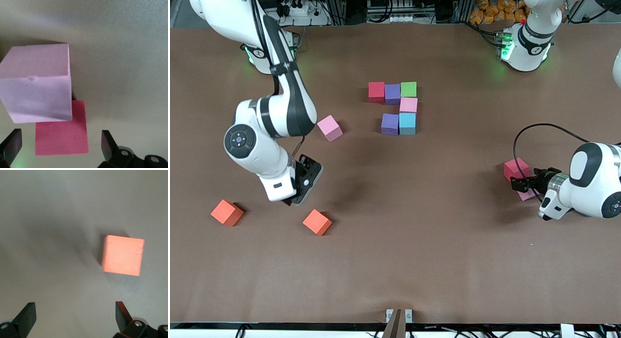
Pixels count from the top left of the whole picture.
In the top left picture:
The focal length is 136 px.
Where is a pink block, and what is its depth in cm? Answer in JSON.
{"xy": [34, 87], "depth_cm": 11.1}
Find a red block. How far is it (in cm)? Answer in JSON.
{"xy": [61, 127], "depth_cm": 15.8}
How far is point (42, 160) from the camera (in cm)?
35.7
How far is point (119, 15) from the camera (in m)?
0.133
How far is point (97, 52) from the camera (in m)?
0.159
